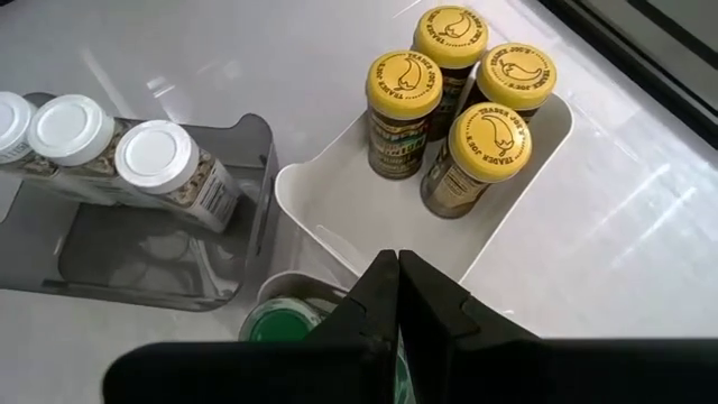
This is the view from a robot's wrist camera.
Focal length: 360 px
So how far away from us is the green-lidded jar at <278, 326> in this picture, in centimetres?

Roughly 18.8 centimeters from the viewpoint.

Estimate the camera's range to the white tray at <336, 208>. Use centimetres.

32.1 centimeters.

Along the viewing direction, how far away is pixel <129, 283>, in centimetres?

Around 30.0 centimeters.

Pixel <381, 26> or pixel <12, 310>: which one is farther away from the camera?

That's pixel <381, 26>.

